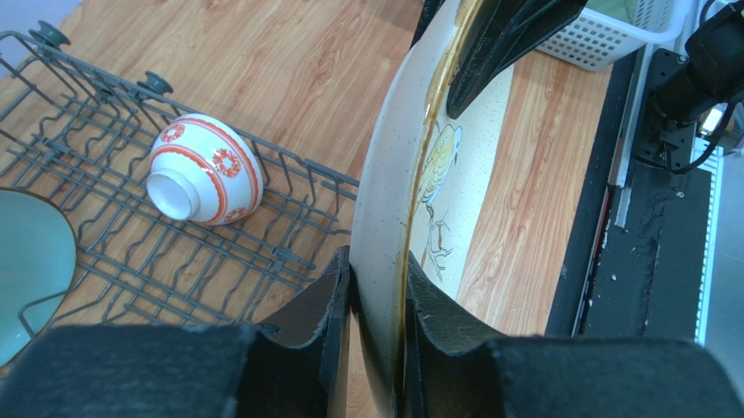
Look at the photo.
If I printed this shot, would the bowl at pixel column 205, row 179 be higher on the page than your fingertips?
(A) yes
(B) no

A

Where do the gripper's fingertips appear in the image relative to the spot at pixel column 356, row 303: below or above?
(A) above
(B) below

A

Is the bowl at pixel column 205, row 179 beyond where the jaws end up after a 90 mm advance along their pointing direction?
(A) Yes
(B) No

A

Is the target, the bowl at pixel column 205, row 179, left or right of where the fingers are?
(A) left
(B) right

A

